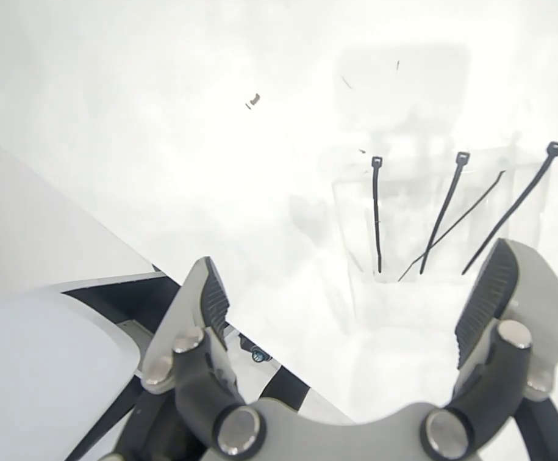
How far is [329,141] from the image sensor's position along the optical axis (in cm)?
16.5

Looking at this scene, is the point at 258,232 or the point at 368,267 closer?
the point at 368,267

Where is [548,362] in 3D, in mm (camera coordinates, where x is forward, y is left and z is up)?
(59, -75, -38)

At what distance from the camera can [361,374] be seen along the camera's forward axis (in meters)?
0.229

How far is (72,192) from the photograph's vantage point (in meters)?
0.319

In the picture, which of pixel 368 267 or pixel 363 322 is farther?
pixel 363 322

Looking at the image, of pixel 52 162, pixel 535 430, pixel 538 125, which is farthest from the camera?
pixel 52 162

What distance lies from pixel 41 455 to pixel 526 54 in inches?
16.99

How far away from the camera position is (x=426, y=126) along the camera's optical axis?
0.133 m

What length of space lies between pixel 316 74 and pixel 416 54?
54 mm

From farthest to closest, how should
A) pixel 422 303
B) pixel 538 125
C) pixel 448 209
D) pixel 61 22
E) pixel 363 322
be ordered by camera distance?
pixel 61 22
pixel 363 322
pixel 422 303
pixel 448 209
pixel 538 125

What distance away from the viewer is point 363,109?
0.484ft

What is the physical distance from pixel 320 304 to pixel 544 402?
0.548 ft

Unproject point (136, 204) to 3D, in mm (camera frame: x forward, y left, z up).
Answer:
(282, 120, 22)

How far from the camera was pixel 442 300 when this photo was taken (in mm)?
164

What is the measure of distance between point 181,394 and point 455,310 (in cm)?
16.8

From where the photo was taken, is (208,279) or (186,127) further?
(186,127)

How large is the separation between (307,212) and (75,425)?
0.938 ft

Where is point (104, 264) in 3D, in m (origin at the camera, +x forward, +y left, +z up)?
(1.833, 0.942, -0.199)

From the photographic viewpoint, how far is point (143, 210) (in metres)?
0.281

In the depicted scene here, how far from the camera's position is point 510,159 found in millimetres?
117

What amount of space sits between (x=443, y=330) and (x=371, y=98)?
0.533ft

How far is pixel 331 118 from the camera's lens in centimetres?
15.9
